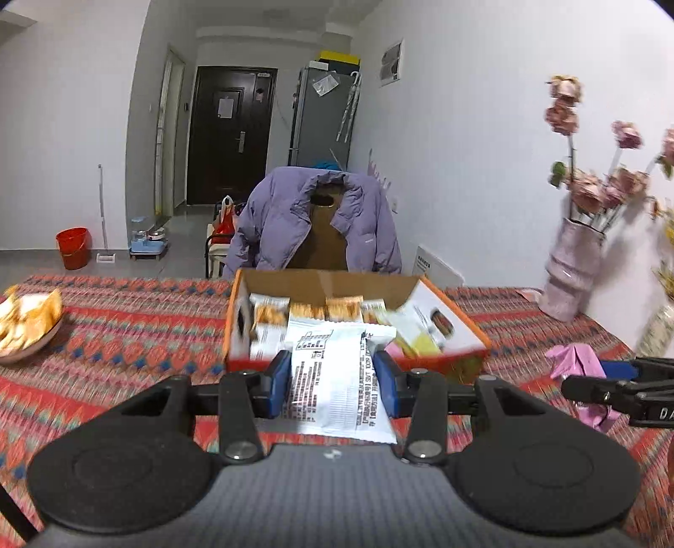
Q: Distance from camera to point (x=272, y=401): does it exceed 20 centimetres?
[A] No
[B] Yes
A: [A] No
